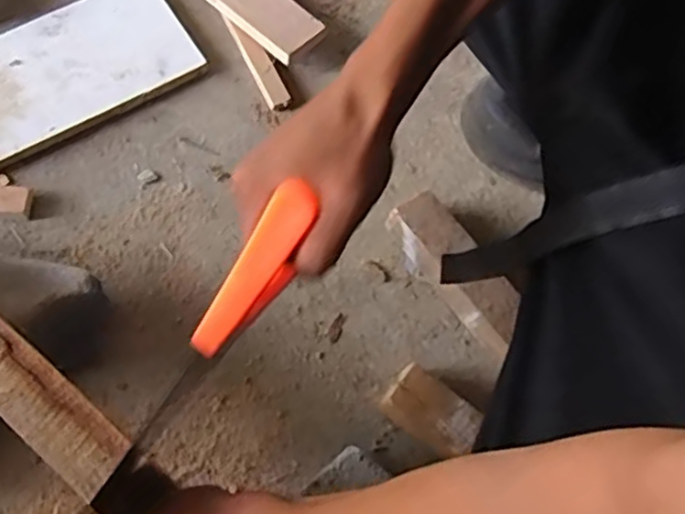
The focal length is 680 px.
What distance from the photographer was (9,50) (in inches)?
25.26

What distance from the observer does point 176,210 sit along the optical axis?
62.8 cm

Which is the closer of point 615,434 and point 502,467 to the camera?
point 615,434

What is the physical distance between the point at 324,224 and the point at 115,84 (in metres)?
0.419

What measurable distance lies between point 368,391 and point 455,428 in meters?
0.081

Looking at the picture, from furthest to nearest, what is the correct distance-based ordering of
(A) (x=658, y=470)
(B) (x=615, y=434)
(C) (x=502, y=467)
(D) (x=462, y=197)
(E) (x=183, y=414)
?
(D) (x=462, y=197), (E) (x=183, y=414), (C) (x=502, y=467), (B) (x=615, y=434), (A) (x=658, y=470)

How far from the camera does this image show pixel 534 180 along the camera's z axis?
0.663 meters

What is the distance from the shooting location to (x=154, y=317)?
23.41 inches

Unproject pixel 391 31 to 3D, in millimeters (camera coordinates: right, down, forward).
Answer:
(24, -118, 351)

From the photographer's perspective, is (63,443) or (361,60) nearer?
(361,60)

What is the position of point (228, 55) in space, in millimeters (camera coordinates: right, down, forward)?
(-123, -215, 698)

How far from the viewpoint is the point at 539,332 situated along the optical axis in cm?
39.4

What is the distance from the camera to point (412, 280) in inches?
25.22

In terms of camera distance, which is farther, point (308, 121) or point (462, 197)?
point (462, 197)

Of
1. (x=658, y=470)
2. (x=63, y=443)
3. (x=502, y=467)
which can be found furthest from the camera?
(x=63, y=443)

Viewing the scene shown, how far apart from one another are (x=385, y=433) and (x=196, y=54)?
16.07 inches

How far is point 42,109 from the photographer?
2.048 ft

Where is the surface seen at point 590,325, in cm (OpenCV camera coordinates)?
(12.6, 3.4, 37.3)

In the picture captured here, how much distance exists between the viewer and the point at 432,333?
62.4 cm

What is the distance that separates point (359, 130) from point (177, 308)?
0.326 meters

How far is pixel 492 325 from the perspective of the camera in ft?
1.934

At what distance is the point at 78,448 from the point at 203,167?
0.993 ft

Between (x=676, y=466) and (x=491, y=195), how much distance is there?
48.8cm
